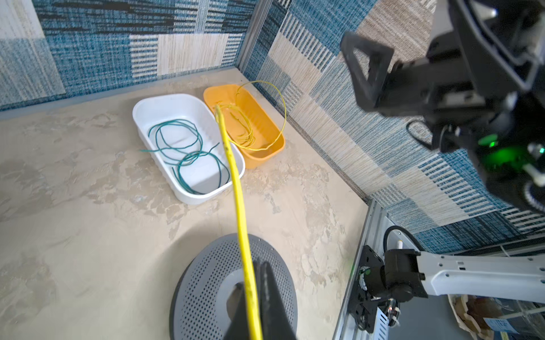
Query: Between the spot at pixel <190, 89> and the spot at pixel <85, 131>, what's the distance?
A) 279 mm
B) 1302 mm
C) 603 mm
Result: A
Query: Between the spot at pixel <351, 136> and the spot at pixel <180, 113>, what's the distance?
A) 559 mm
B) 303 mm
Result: A
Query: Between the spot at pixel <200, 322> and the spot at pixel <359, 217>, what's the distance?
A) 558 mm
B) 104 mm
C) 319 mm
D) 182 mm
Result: A
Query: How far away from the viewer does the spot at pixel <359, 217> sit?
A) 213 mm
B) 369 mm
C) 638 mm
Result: C
